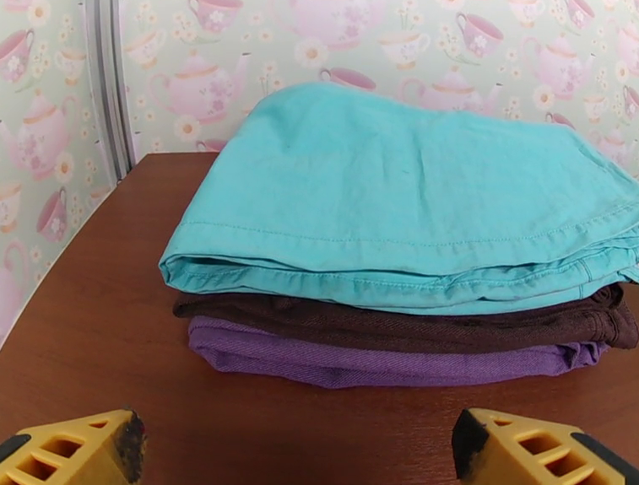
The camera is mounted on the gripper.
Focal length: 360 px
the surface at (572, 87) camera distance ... 36.1 centimeters
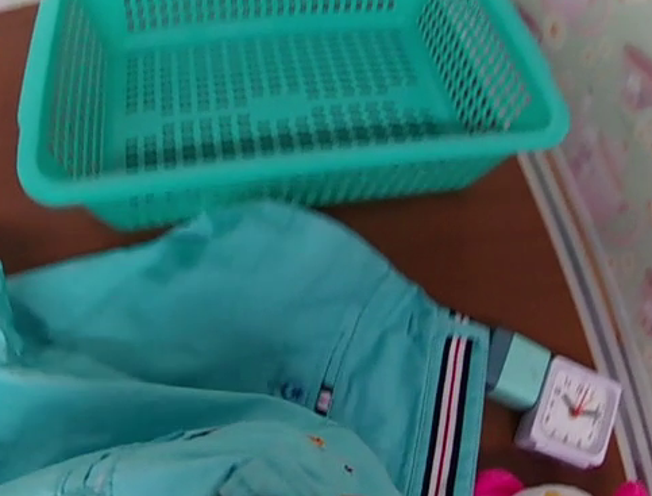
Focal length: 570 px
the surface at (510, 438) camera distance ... 34.9 centimeters
